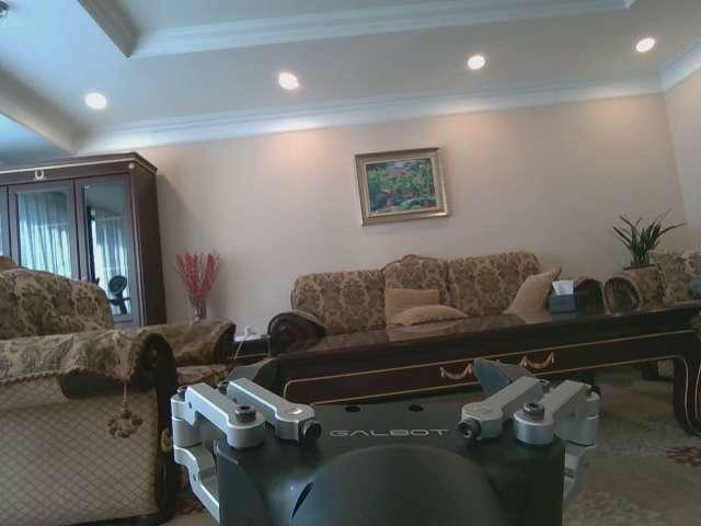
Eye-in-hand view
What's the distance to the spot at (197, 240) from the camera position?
I'd estimate 383.0 cm.
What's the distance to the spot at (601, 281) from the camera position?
I'd estimate 382.0 cm.
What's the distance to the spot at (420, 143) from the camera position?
I'd estimate 396.7 cm.
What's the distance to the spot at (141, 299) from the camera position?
I'd estimate 336.9 cm.
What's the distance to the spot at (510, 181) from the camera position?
I'd estimate 394.4 cm.
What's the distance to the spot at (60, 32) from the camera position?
I'd estimate 263.8 cm.
